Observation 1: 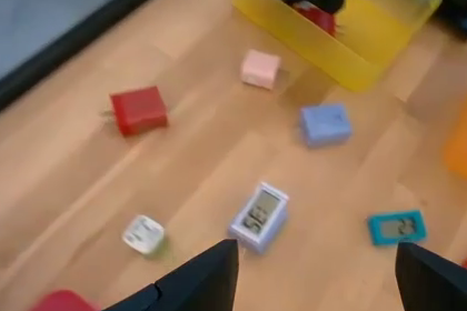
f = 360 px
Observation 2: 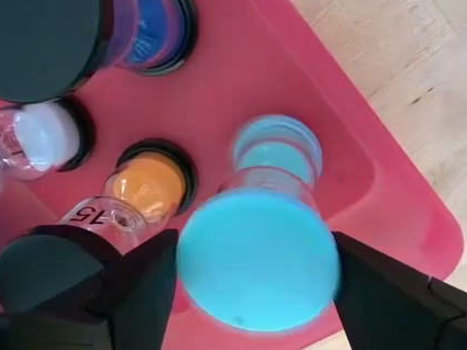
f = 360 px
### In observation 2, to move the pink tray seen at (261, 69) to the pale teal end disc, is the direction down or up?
down

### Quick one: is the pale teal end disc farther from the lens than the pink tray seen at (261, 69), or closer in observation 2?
closer

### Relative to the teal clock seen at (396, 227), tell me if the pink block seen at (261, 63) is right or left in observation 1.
left

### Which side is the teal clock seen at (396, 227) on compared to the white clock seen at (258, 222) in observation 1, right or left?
right

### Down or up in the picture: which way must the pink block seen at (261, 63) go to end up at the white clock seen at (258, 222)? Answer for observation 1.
down

